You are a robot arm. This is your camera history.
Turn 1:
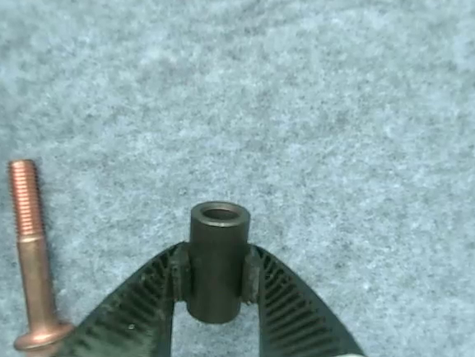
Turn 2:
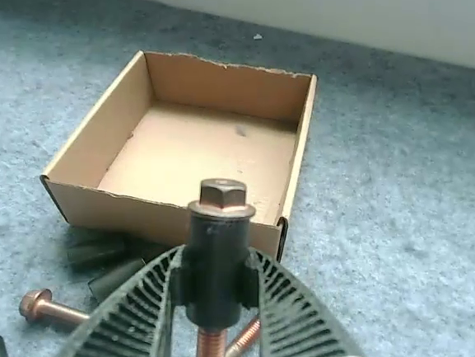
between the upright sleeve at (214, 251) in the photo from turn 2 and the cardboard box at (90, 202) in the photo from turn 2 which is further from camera the cardboard box
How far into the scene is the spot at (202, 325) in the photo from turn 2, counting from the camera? around 11.6cm
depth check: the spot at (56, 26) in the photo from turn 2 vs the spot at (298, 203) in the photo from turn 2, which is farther the spot at (56, 26) in the photo from turn 2
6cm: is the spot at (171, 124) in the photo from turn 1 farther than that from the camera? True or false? true
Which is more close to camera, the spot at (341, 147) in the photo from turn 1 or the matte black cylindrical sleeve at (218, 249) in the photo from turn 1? the matte black cylindrical sleeve at (218, 249) in the photo from turn 1
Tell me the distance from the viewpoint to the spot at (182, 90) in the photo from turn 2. around 33.8cm
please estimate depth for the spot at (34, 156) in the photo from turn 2 around 30.6cm
